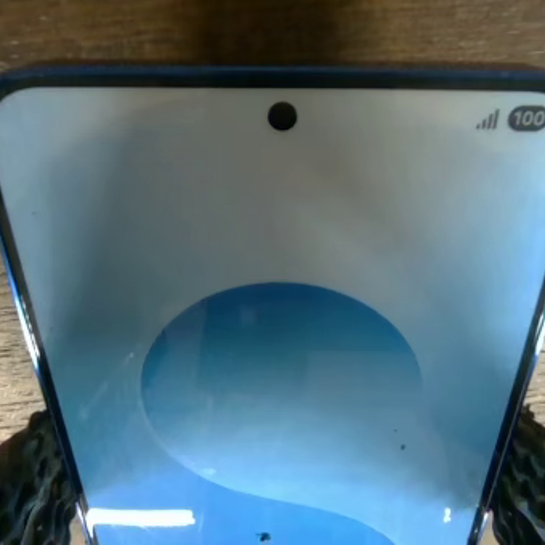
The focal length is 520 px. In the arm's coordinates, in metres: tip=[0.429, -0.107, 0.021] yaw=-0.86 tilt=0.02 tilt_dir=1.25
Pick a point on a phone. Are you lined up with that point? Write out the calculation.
Phone: pixel (289, 230)
Going straight down, the gripper lands at: (282, 441)
Error right in the image ~ 0.001 m
Error up in the image ~ 0.047 m
Image right, in the arm's axes = (cos(yaw), sin(yaw)) = (cos(-0.86), sin(-0.86)) = (0.652, -0.758)
Image up, in the arm's axes = (-sin(yaw), cos(yaw)) = (0.758, 0.652)
Move = error right * image right + error up * image up = 0.001 * (0.652, -0.758) + 0.047 * (0.758, 0.652) = (0.036, 0.030) m
Target = tip + move = (0.429, -0.107) + (0.036, 0.030) = (0.465, -0.077) m
Distance to move = sqrt(0.036**2 + 0.030**2) = 0.047 m
Lined up (within 0.02 m)? 0.047 >= 0.02, so no
